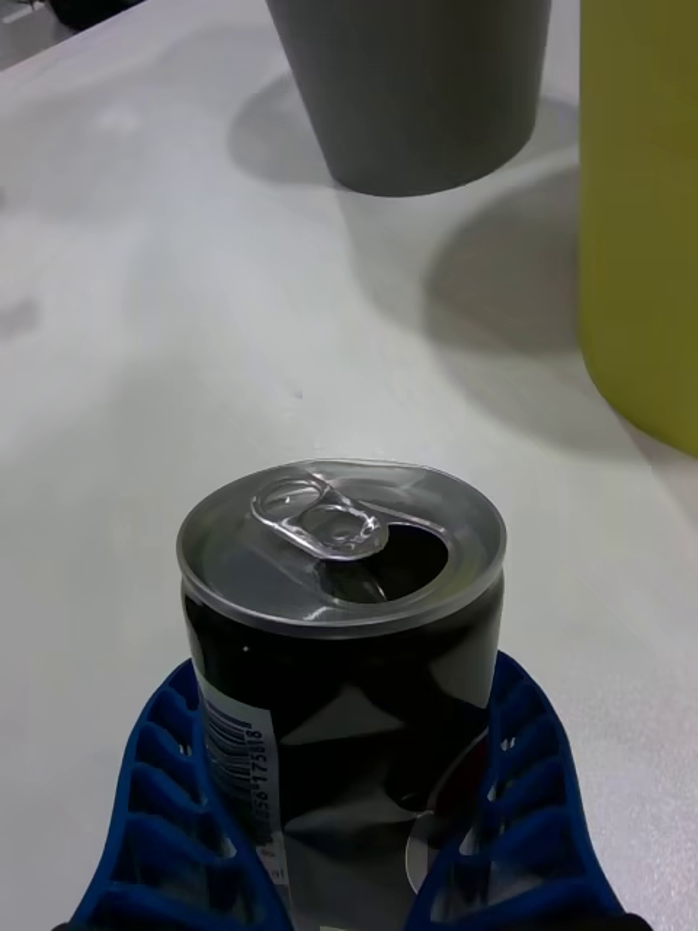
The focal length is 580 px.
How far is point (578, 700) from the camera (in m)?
0.20
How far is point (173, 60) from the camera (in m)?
0.62
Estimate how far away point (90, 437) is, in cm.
32.5
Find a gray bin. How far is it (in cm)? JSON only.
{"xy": [391, 98], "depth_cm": 33.0}
